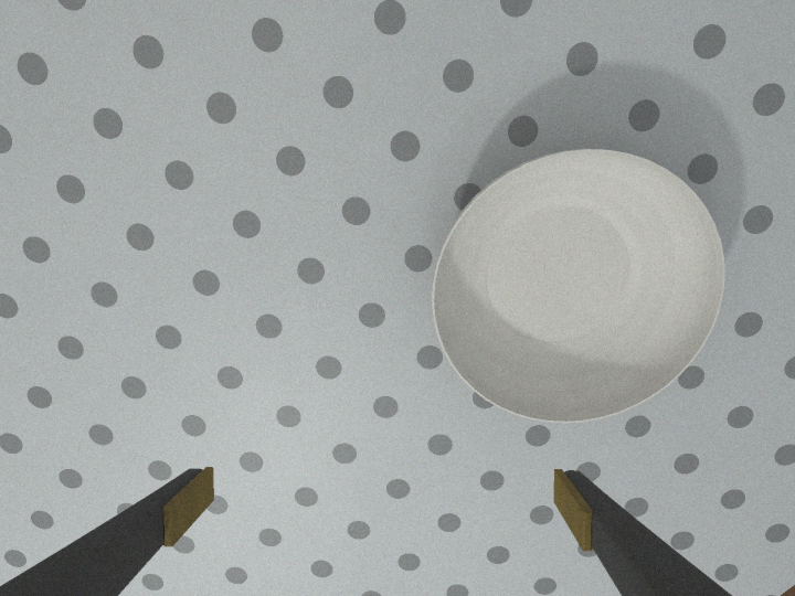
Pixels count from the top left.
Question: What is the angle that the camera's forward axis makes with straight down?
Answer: around 19°

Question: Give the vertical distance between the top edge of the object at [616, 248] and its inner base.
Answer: around 3.7 centimeters

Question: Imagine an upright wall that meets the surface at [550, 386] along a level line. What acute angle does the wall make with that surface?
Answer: around 46°

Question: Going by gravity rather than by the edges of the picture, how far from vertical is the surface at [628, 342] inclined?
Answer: around 57°

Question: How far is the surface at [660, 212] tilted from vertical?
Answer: around 49°

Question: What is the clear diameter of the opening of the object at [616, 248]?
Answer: around 14.5 centimeters

